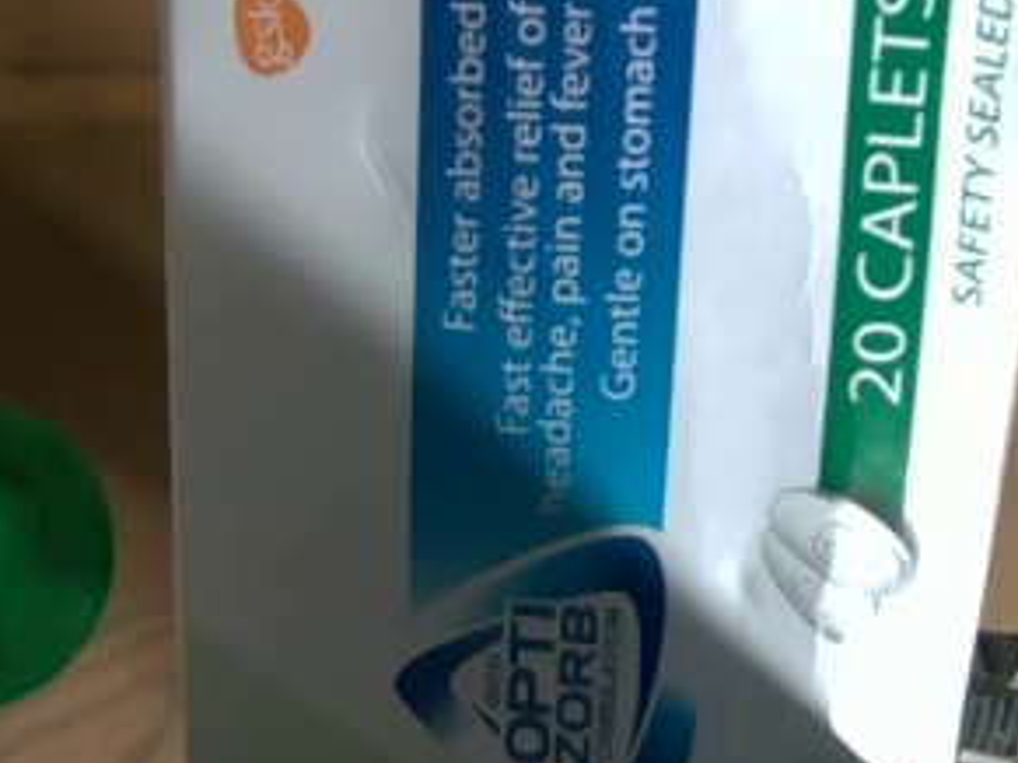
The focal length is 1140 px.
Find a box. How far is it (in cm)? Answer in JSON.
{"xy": [610, 148], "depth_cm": 6.6}
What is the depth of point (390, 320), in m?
0.068
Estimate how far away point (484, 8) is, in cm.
6.4
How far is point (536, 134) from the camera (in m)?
0.066
